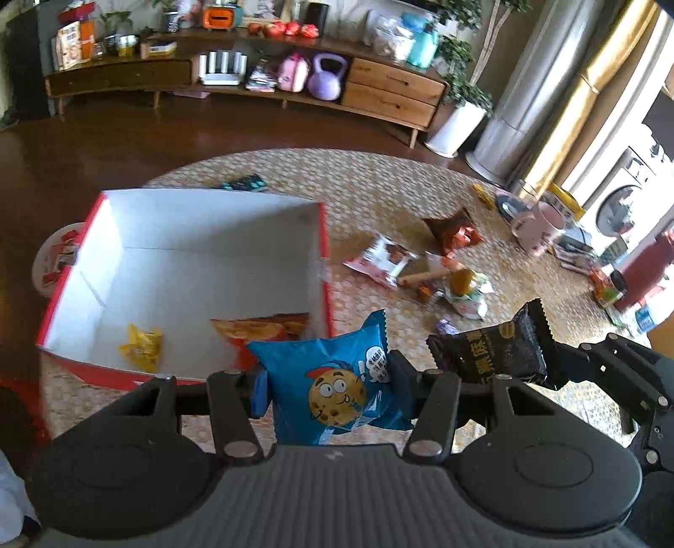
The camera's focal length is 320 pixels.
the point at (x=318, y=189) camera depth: 54.1 cm
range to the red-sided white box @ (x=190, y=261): 39.3 cm
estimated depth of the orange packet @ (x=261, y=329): 29.6 cm
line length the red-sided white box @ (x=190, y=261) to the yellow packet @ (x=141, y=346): 14.6 cm
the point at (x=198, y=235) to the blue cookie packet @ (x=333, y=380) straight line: 32.9 cm
